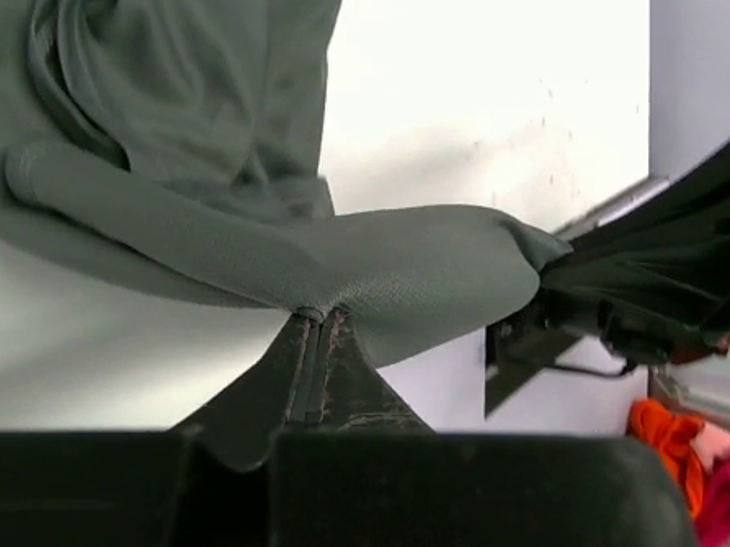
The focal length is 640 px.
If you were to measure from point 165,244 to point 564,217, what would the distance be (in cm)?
46.5

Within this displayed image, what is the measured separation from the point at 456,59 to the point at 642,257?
0.788 ft

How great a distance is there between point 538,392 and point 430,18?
1.236 ft

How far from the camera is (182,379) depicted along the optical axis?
34.3 centimetres

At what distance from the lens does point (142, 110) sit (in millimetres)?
291

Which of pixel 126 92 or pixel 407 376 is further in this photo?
pixel 407 376

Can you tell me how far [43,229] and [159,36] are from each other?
104mm

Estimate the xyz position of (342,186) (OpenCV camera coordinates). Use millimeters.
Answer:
(-15, -55, 404)

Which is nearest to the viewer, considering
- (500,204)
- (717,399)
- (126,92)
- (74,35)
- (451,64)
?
(74,35)

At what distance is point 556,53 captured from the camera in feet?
1.84

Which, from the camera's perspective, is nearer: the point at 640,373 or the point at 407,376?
the point at 407,376

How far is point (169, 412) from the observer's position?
340 mm

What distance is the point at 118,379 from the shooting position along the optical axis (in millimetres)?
317

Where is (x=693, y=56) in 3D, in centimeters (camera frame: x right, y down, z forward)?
(36.3, -24.0, 70.5)

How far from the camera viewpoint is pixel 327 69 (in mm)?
374

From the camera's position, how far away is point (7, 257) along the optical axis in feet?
0.88

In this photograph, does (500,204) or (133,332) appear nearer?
(133,332)

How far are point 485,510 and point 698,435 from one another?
2.879 ft

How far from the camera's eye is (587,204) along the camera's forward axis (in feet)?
2.13

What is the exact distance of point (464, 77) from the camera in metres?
0.48

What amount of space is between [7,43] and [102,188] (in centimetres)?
7.4

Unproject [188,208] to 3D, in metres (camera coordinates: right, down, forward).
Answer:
(-0.069, -0.026, 0.247)

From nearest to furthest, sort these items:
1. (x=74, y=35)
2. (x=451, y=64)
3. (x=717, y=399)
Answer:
(x=74, y=35)
(x=451, y=64)
(x=717, y=399)
